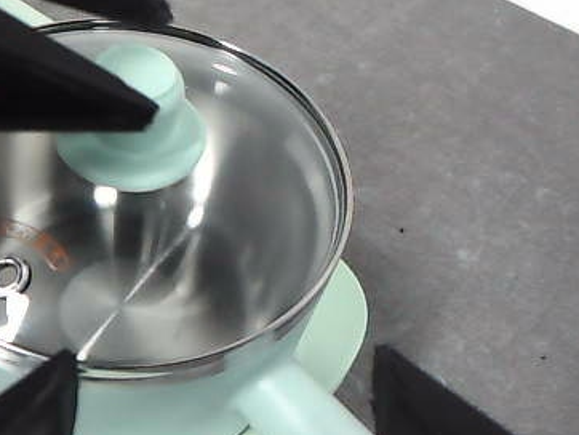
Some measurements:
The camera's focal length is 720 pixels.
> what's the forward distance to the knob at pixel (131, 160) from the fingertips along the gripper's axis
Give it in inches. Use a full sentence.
Measured along the approach axis, the fingertips are short of the knob at pixel (131, 160) by 4 inches.
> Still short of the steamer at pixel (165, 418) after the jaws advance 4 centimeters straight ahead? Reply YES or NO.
YES.
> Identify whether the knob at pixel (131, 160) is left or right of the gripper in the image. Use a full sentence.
Horizontally, the knob at pixel (131, 160) is offset from the gripper to the left.
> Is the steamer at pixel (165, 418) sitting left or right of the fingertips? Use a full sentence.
Measured against the claw, the steamer at pixel (165, 418) lies left.
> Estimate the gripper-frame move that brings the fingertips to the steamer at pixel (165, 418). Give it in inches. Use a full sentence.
In the end effector's own frame, reaching the steamer at pixel (165, 418) takes a move of 1 inch to the left, 3 inches down and 3 inches forward.
